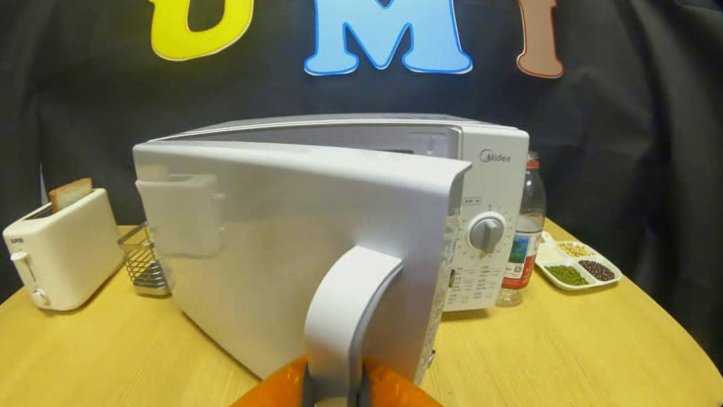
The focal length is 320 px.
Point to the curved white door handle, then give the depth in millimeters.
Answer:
(343, 330), 99 millimeters

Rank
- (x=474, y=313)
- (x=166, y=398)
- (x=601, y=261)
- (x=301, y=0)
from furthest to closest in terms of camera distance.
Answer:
(x=301, y=0), (x=601, y=261), (x=474, y=313), (x=166, y=398)

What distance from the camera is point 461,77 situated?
2.039 feet

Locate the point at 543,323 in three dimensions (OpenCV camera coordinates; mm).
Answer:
(233, 165, 333)

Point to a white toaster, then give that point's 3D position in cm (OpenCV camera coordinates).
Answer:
(64, 250), at (-43.4, 6.5, 31.8)

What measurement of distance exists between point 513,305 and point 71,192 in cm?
69.0

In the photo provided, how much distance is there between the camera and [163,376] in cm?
24.2

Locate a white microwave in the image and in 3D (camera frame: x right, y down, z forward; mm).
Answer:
[487,161], at (117, -47, 283)

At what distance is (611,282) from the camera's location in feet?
1.258

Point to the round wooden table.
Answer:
[72, 388]

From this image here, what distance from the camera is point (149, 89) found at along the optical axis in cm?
61.1

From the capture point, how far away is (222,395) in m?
0.230

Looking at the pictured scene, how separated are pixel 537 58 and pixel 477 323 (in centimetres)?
65.7

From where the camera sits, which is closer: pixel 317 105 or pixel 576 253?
pixel 576 253

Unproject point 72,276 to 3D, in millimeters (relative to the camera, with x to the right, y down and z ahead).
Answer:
(-435, 113, 328)

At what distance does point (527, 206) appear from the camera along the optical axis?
331 mm

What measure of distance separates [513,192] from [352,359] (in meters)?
0.260

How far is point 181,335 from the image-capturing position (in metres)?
0.312

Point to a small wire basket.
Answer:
[146,262]

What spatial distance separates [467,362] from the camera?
286mm

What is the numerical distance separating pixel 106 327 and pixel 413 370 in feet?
1.392

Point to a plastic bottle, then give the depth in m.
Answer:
(523, 240), 0.342 m

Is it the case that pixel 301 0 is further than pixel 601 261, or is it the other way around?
pixel 301 0
